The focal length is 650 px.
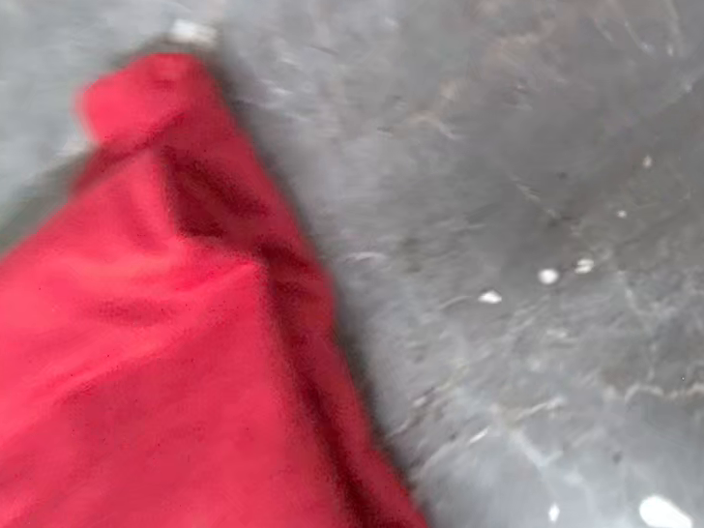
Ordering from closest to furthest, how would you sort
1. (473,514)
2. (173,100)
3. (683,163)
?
(683,163)
(473,514)
(173,100)

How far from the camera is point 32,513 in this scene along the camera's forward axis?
0.579 feet

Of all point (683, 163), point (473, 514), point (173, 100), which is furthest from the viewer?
point (173, 100)

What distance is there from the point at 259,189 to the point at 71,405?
6.4 cm

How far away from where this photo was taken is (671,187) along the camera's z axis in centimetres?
11.2

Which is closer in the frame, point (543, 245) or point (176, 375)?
point (543, 245)

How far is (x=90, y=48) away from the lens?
192mm

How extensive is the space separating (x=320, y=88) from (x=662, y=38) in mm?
77

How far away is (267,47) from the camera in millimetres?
159

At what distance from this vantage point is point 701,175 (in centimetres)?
10.9

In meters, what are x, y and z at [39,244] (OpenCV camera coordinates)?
(-0.070, -0.006, 0.165)

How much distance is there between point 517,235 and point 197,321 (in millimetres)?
72

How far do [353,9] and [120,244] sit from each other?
0.070 metres

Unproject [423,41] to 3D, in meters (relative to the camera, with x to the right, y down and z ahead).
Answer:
(0.016, -0.045, 0.136)

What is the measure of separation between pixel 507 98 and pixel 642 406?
63mm

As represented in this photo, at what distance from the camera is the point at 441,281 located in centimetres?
14.0

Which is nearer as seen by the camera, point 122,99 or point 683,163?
point 683,163

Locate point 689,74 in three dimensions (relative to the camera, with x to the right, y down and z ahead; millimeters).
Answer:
(62, -32, 108)

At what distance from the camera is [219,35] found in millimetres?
167

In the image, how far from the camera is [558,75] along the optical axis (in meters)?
0.121

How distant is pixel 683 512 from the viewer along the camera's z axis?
4.61 inches

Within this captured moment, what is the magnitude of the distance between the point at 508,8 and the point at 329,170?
0.054 metres

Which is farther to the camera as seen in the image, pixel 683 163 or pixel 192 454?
pixel 192 454
